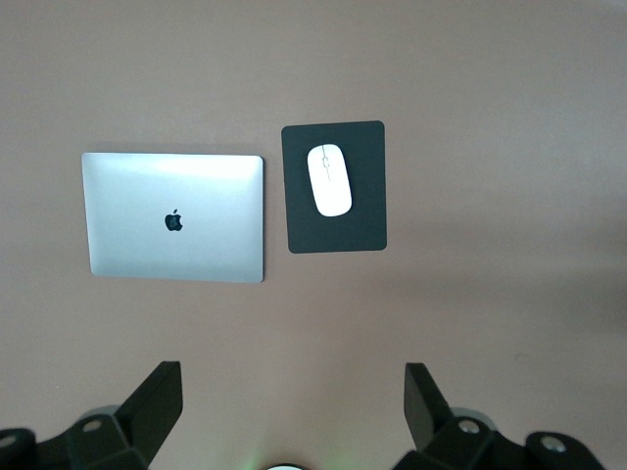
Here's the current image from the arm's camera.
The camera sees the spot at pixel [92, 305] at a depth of 26.7 in.
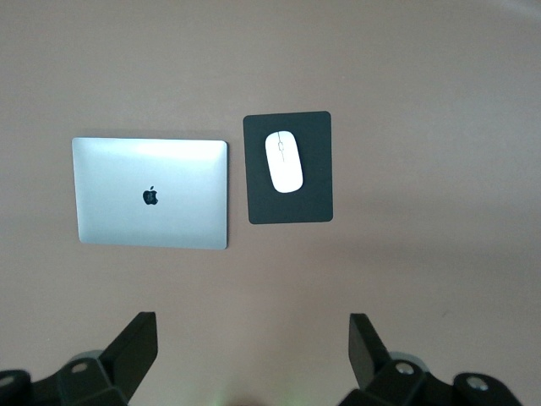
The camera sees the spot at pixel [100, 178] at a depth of 25.3 in.
